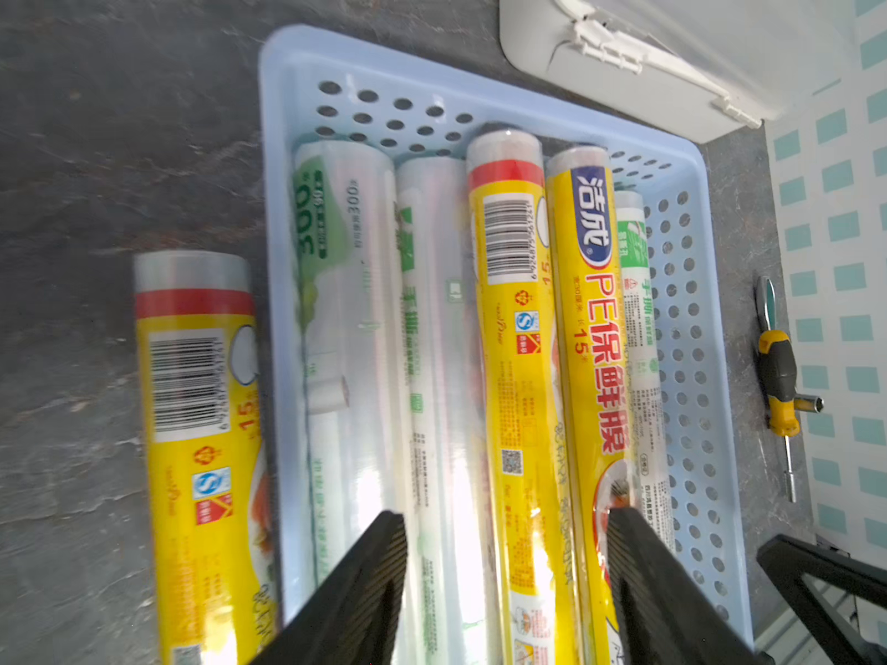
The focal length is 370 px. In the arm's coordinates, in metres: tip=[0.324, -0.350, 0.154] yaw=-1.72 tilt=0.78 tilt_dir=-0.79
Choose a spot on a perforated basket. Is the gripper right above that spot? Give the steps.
Perforated basket: at (339, 86)
Where the gripper would land: (397, 459)
Offset right in the picture ≈ -0.038 m
Offset up in the picture ≈ 0.144 m
Picture right, in the arm's axes = (cos(yaw), sin(yaw)) = (cos(-1.72), sin(-1.72)) = (-0.149, -0.989)
Picture up, in the arm's axes = (-sin(yaw), cos(yaw)) = (0.989, -0.149)
Move = offset right × picture right + offset up × picture up = -0.038 × (-0.149, -0.989) + 0.144 × (0.989, -0.149) = (0.148, 0.016) m
New position = tip + move = (0.324, -0.350) + (0.148, 0.016) = (0.472, -0.334) m
Distance to move = √(0.148² + 0.016²) = 0.149 m
Lined up (within 0.02 m)? 0.149 ≥ 0.02, so no
